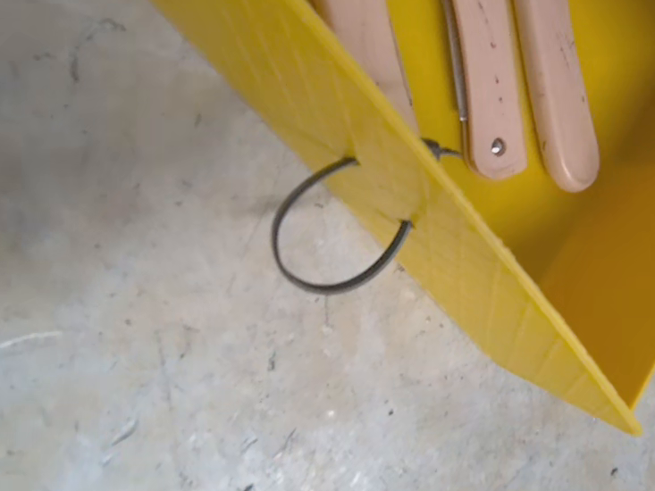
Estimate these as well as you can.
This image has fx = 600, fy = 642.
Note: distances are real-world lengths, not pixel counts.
What's the spatial distance between the spot at (x=434, y=180) and the spot at (x=628, y=448)?

8.3 inches

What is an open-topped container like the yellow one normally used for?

It is normally used for storing and organising items.

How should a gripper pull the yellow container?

Hook the dark loop and pull gently.

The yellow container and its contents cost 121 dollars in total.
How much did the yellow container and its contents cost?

They cost 121 dollars in total.

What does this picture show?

A yellow open-topped container with a dark loop through its side holds several items with pale pinkish handles, above a worn grey surface.

By what amount is the spot at (x=575, y=415) deeper than the spot at (x=151, y=471)?

2.8 inches

what depth is the pulled-out yellow drawer at (x=613, y=226) at

8.5 inches

